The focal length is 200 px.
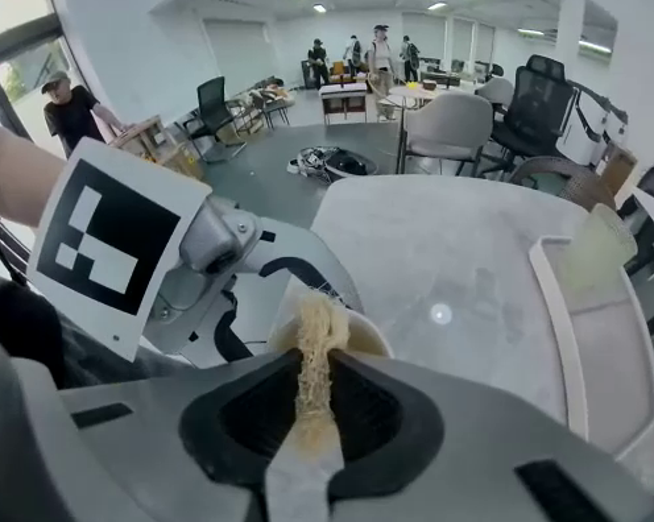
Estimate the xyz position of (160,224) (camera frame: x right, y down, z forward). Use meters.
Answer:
(-0.071, -0.015, 0.068)

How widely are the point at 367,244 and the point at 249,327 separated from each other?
3.045ft

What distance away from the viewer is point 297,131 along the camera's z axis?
2372 millimetres

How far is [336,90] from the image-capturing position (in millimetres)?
1918

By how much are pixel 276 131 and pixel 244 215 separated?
10.157 feet

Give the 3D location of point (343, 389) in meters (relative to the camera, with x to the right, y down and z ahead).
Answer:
(0.009, 0.064, 0.091)

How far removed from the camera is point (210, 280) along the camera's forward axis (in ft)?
0.33

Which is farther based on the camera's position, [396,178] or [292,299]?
[396,178]

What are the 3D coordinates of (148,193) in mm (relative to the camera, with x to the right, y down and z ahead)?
(-73, -27, 62)

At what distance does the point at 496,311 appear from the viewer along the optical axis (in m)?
0.20

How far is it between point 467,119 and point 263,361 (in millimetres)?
1114

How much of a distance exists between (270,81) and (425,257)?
18.849 ft

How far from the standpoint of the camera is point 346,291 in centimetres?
15.0

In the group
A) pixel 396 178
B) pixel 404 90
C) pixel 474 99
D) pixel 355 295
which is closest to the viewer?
pixel 355 295

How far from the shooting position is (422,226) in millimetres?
280

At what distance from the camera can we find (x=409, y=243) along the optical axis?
0.27 m

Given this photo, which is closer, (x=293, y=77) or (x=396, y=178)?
(x=396, y=178)

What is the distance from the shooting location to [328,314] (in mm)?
113

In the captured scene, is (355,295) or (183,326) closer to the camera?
(183,326)

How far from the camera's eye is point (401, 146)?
1103 mm

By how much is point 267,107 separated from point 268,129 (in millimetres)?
729

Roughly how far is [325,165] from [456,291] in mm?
1496

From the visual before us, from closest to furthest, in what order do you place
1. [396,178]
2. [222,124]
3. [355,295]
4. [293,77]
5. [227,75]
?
1. [355,295]
2. [396,178]
3. [222,124]
4. [227,75]
5. [293,77]
